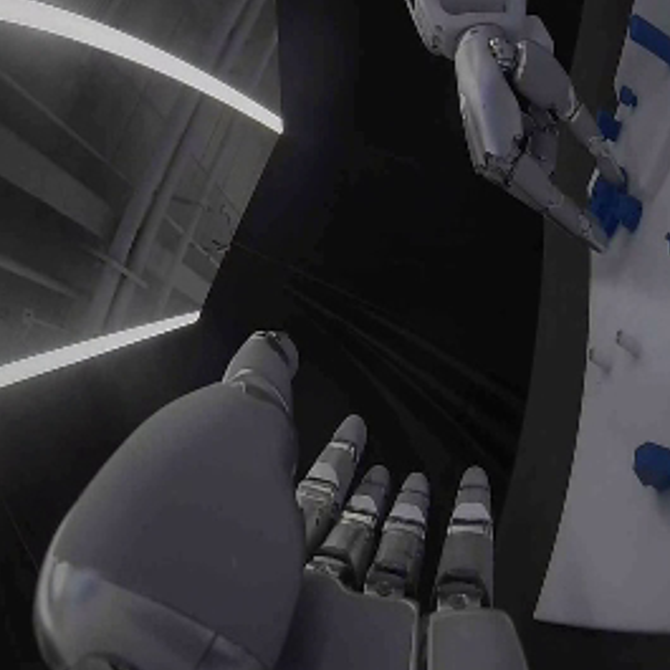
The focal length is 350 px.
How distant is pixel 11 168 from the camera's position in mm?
1230

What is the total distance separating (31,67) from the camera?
1.183 m

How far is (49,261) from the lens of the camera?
5.347 feet

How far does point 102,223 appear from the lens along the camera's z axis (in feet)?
6.018

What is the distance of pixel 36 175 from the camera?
1.368 metres

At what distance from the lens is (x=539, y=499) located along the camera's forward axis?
0.272 metres

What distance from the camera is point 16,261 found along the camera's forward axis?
143.7 cm

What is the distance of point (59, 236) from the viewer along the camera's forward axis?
1635 millimetres
